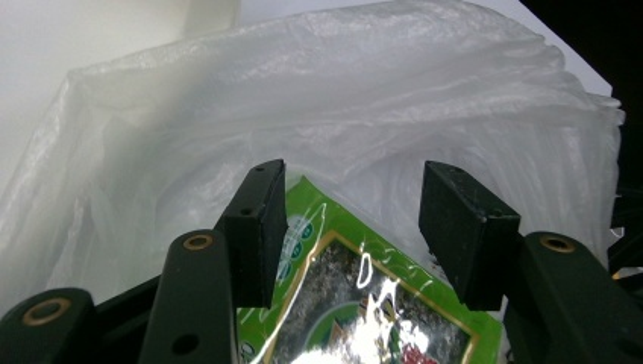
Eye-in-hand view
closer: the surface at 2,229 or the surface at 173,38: surface at 2,229
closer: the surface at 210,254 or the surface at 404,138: surface at 210,254
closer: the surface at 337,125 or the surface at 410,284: surface at 410,284
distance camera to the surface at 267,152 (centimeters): 16.6
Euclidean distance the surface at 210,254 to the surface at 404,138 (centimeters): 16.2
